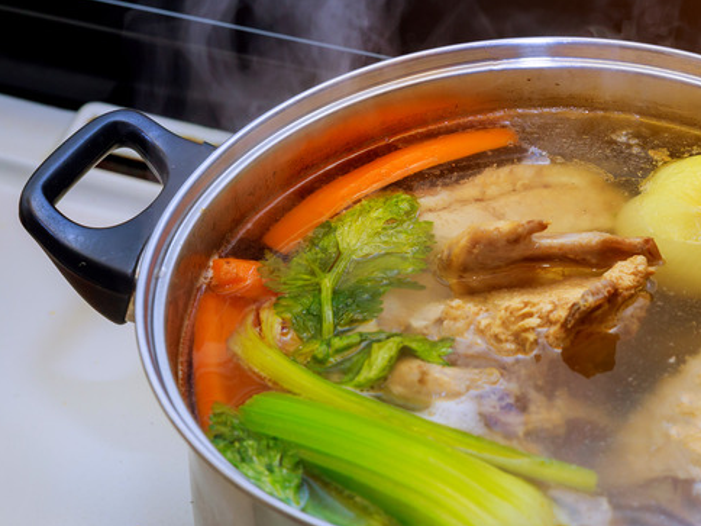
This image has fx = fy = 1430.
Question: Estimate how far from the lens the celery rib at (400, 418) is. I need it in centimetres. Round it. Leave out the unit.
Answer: 42

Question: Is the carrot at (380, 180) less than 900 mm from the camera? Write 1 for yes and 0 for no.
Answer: 1

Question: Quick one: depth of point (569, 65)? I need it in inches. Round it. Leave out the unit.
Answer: 20

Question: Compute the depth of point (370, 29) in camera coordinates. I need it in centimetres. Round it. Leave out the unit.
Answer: 63

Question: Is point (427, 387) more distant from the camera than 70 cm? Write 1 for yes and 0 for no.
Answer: 0

